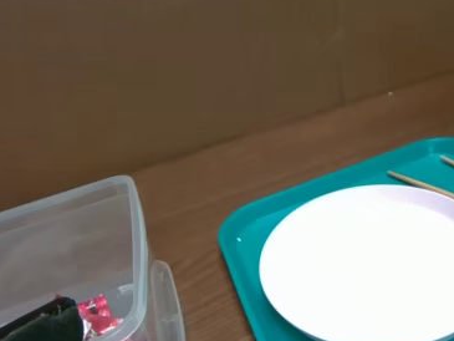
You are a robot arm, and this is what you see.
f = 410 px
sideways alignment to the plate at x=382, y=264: Right 0.087 m
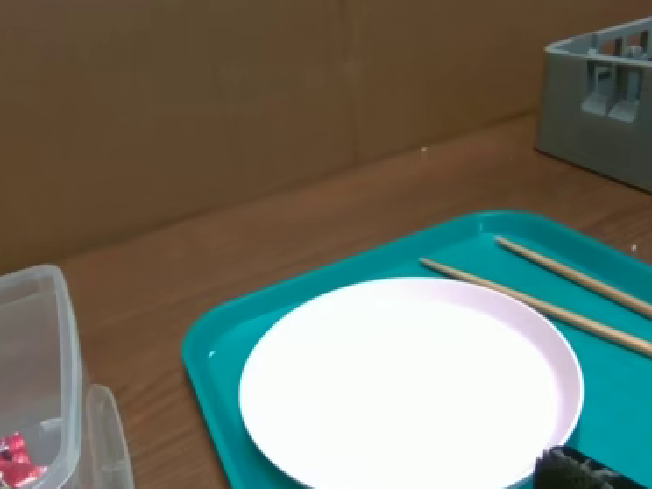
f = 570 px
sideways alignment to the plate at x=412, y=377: Right 0.089 m
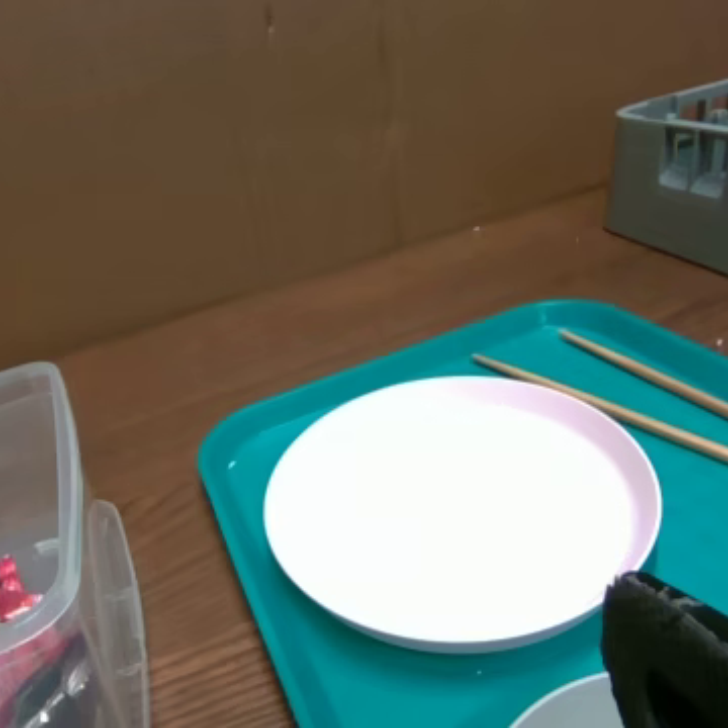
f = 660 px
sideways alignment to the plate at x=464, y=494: Right 0.088 m
